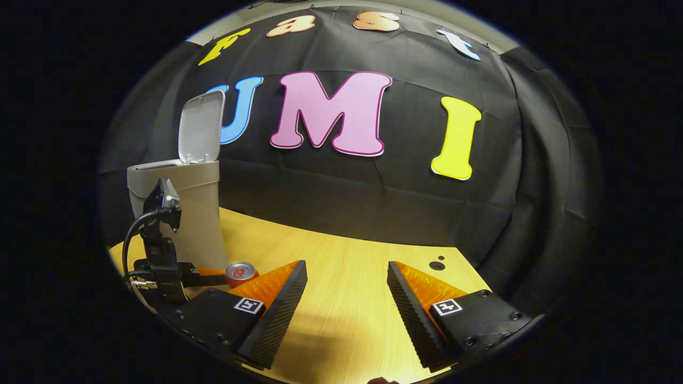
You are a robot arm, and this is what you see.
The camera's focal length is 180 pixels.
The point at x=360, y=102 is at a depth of 405 mm.
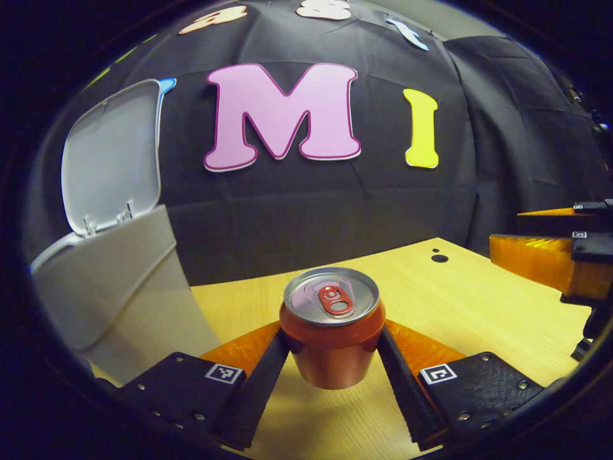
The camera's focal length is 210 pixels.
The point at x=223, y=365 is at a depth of 68 mm.
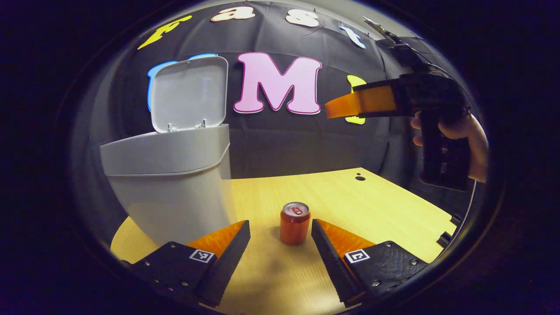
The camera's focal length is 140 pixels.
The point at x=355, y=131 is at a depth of 634 mm.
